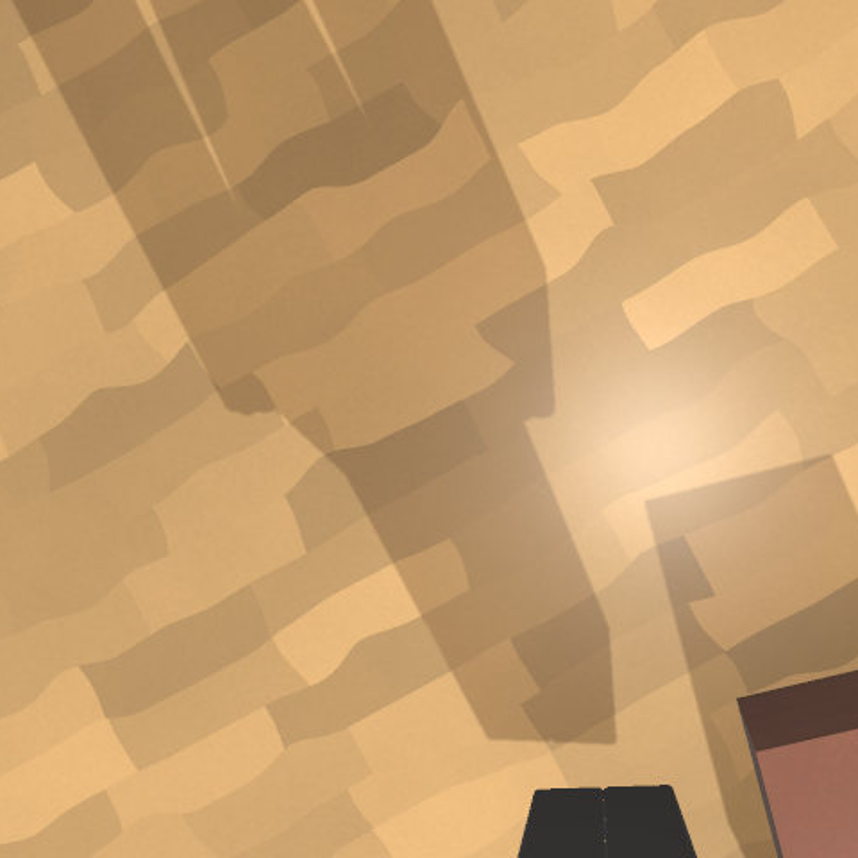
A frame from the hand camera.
In the gripper's camera frame, the direction toward point 515,297 is up.
The forward distance from the fingertips along the approach axis to point 515,297 is 17 mm.
Relative to the gripper, point 515,297 is on the left.
